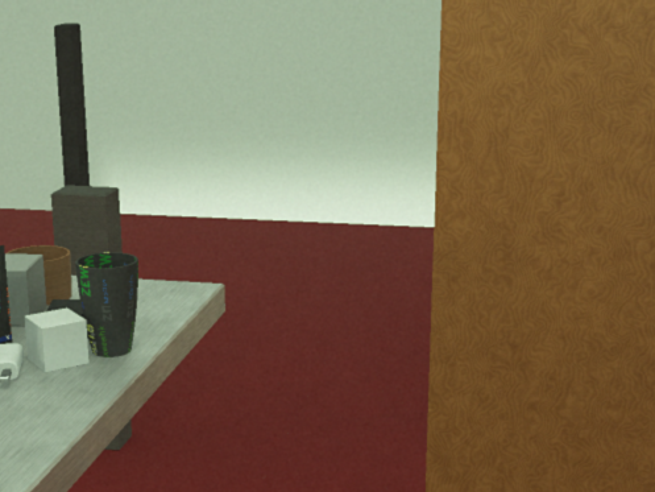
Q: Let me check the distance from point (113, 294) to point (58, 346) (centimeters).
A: 6
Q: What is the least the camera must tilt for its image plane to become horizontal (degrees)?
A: 75
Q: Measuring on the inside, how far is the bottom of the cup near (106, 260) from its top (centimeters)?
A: 7
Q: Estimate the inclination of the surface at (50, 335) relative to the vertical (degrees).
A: 0
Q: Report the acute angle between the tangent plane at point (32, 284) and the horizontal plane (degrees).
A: 89
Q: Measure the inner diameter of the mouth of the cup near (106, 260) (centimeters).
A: 5
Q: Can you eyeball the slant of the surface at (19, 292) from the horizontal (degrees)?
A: 90
